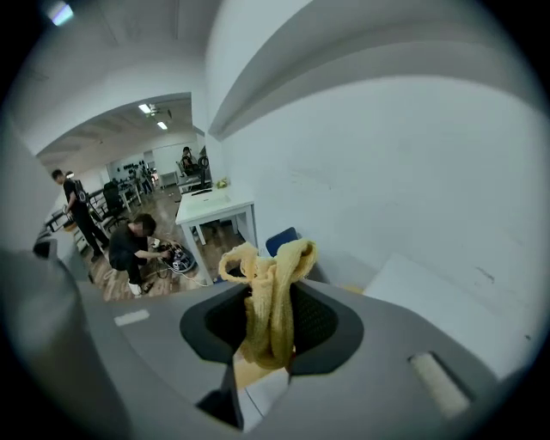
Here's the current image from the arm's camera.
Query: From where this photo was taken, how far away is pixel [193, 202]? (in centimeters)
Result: Roughly 106.5 cm.
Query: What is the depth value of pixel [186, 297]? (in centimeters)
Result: Roughly 6.1 cm.
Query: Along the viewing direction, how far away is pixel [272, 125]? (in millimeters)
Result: Roughly 572 mm.
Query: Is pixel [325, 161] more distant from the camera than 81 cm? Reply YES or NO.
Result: NO.
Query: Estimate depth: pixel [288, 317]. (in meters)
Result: Roughly 0.087 m.
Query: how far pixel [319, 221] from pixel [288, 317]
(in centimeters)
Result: Roughly 43.3 cm.
